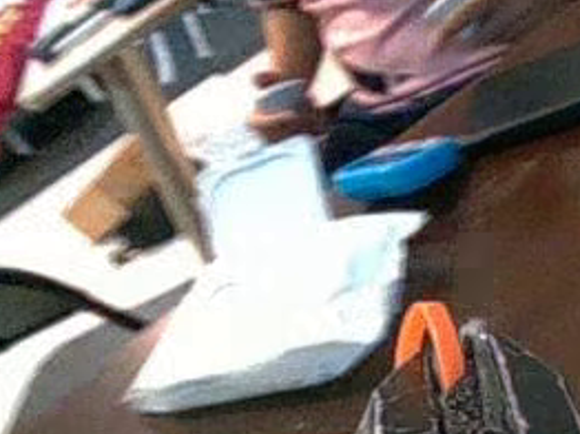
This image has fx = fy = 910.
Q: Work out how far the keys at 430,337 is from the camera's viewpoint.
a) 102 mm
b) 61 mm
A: a
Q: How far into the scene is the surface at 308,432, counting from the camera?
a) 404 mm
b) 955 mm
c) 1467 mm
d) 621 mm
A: a
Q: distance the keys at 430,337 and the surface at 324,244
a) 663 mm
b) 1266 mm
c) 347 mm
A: c
